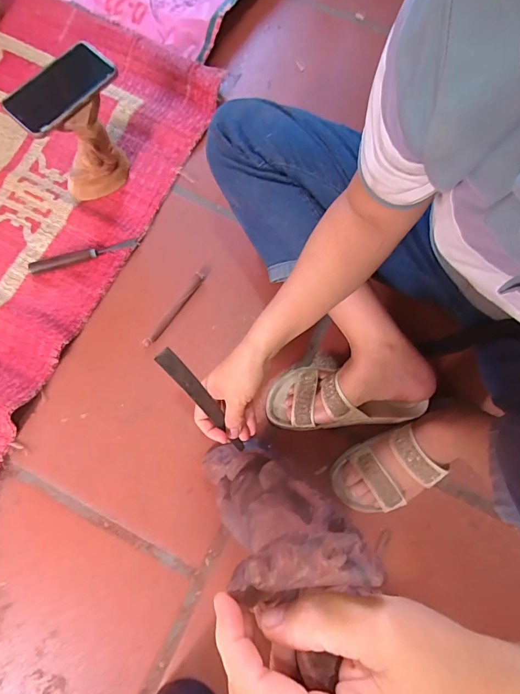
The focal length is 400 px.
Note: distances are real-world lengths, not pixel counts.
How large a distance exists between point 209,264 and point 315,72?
445mm

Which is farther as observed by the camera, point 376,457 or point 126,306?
point 126,306

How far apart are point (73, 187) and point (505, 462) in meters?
0.706

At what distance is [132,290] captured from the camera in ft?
2.089

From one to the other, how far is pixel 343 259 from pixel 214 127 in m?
0.237

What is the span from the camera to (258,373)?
0.446m

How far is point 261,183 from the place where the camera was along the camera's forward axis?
0.456 m

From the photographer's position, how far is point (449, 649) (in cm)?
17.5

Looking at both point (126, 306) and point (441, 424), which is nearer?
point (441, 424)

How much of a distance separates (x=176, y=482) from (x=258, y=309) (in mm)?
291

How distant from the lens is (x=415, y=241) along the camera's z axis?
1.441 feet

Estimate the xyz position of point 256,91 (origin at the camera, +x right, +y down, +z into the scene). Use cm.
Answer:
(-0.8, -48.8, 71.8)

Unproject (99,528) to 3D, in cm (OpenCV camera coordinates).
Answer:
(-22.8, 25.4, 57.9)

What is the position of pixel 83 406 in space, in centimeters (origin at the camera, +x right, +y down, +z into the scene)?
(-26.8, 8.7, 60.6)

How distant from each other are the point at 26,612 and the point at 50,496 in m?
0.142

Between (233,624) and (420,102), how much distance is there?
0.293 metres

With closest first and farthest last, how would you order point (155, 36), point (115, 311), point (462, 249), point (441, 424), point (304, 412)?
point (462, 249) → point (441, 424) → point (304, 412) → point (115, 311) → point (155, 36)

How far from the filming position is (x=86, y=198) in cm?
66.5

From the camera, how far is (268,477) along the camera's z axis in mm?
508

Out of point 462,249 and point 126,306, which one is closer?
point 462,249

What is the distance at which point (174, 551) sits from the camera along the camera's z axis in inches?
22.75

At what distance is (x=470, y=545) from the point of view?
0.591 m

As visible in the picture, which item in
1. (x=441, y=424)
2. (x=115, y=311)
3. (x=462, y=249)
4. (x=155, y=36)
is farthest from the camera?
(x=155, y=36)
